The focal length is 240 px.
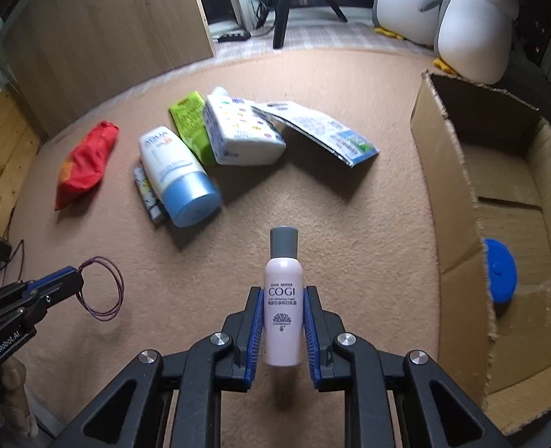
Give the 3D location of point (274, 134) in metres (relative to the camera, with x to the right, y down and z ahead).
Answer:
(-0.001, -0.072, 0.183)

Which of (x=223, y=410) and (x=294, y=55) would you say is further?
(x=294, y=55)

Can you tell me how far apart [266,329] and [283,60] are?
1.078 feet

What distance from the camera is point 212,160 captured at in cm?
20.1

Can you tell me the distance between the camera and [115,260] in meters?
0.193

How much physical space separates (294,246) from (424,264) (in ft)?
0.331

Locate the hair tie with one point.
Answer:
(102, 291)

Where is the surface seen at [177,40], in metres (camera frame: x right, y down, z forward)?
(-0.172, -0.318, 0.292)

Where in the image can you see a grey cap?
[284,242]

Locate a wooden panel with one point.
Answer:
[104, 35]

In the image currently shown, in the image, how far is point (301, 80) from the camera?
0.247 meters

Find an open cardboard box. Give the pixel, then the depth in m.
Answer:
[454,204], 0.114 m

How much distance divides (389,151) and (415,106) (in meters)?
0.052

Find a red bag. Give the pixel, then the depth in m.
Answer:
(85, 162), 0.221 m

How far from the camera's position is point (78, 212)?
0.778ft

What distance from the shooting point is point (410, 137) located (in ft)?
0.619

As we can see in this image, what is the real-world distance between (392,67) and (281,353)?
13.51 inches

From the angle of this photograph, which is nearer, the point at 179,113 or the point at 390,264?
the point at 390,264

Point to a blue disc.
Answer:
(501, 270)

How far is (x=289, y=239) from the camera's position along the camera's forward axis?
119 millimetres

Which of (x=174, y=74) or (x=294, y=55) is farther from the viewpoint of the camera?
(x=174, y=74)

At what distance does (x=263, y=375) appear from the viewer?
0.135 meters

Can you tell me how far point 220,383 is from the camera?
63 millimetres
